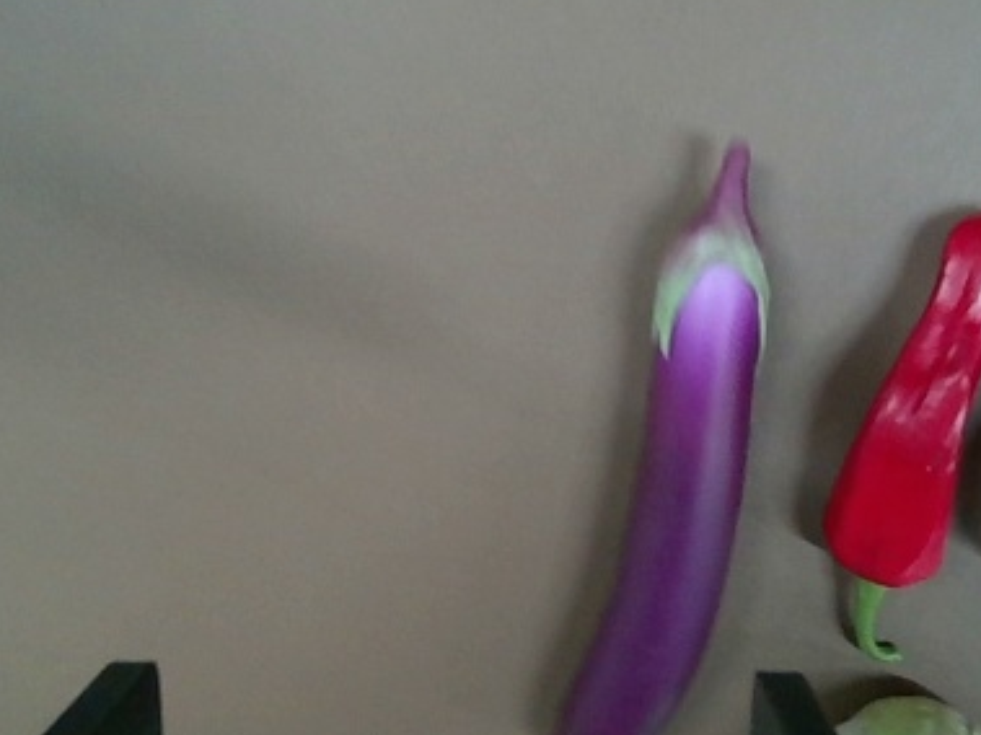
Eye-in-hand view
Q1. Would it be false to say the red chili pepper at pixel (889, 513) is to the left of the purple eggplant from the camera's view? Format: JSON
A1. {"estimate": "yes"}

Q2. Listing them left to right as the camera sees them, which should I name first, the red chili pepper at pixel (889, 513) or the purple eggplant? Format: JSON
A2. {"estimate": "the purple eggplant"}

